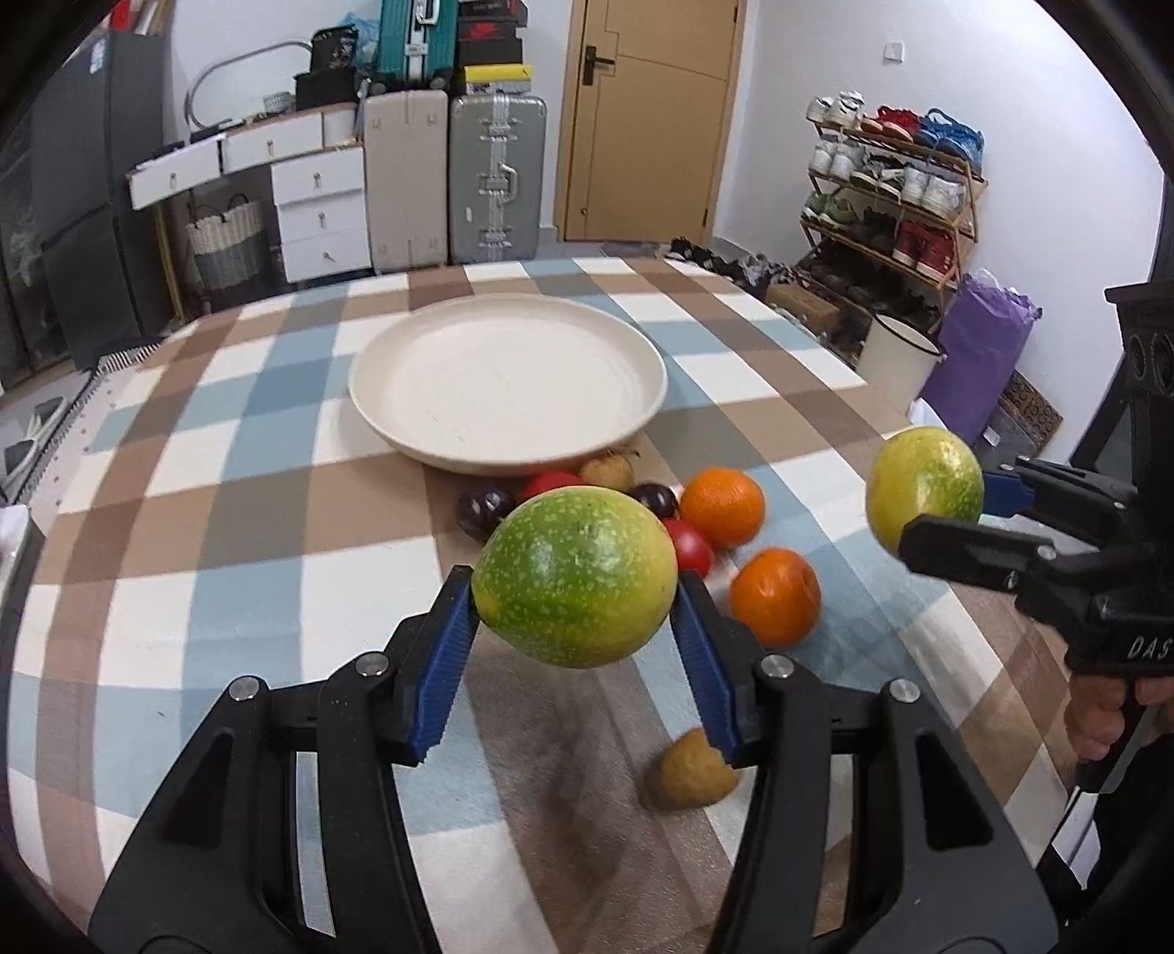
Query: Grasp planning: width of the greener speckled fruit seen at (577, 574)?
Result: 45 millimeters
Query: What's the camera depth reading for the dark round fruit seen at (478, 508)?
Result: 190 millimeters
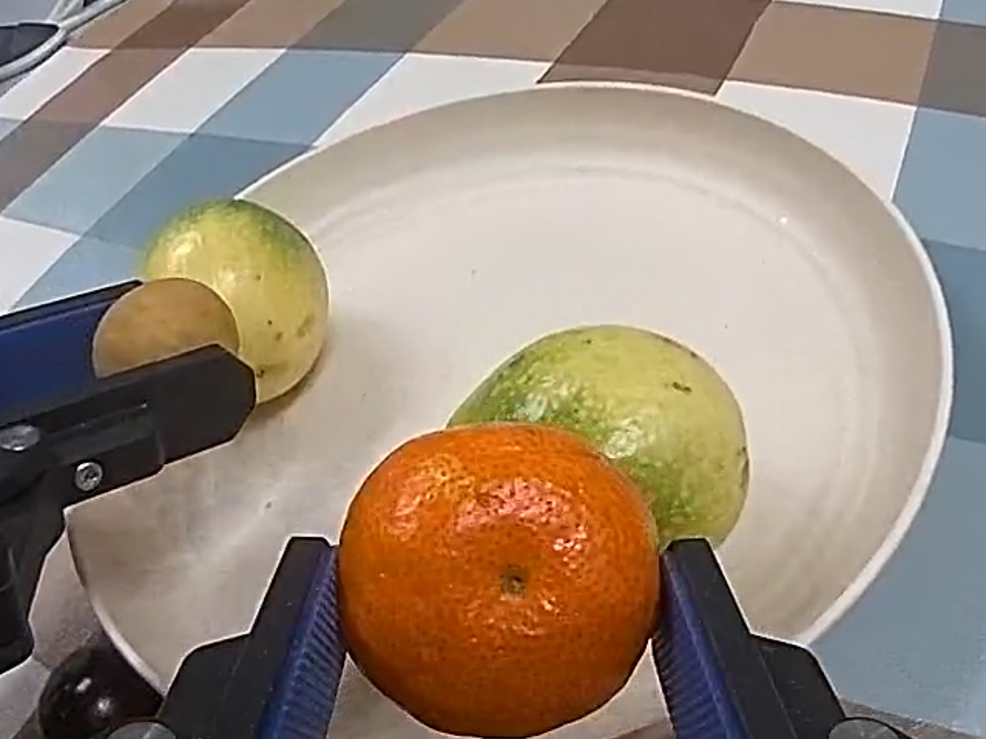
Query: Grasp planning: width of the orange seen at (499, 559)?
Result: 38 millimeters
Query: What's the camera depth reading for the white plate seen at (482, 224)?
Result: 262 millimeters
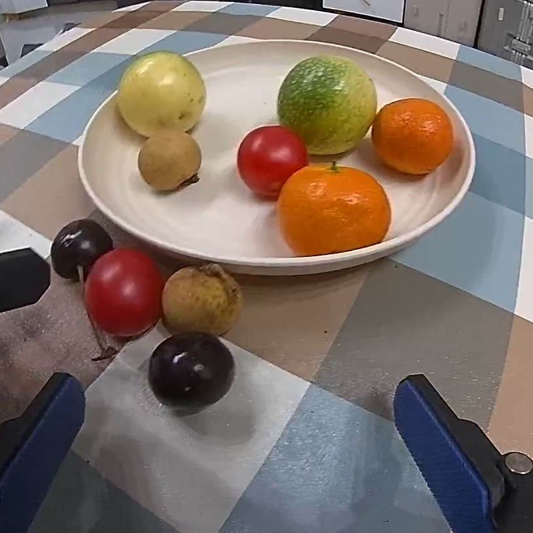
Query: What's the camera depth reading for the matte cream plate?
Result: 175 millimeters
